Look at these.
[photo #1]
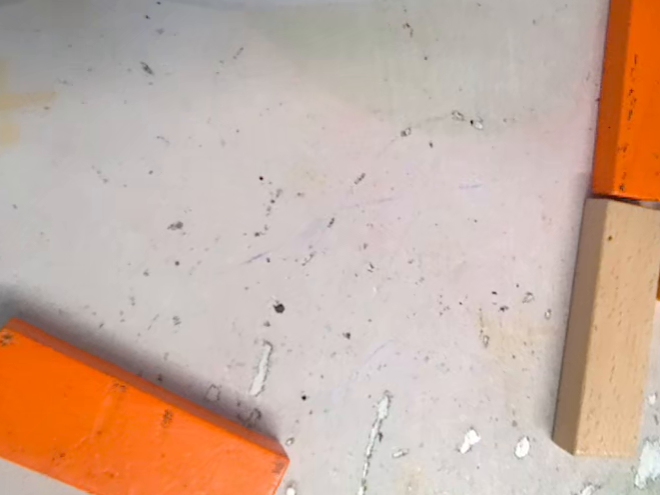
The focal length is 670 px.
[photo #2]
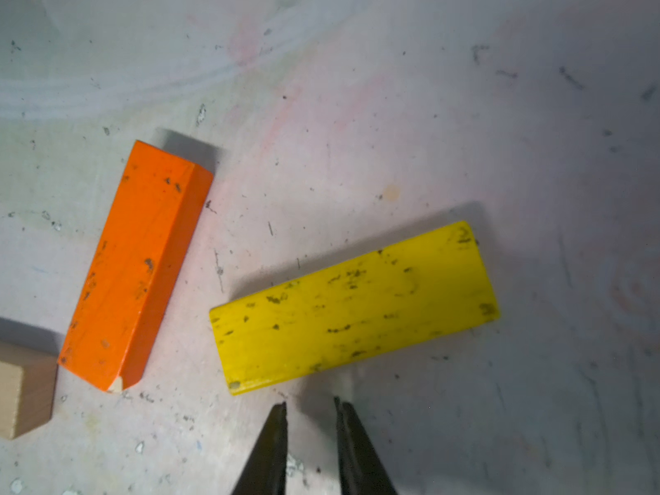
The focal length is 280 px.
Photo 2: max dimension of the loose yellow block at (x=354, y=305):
90 mm
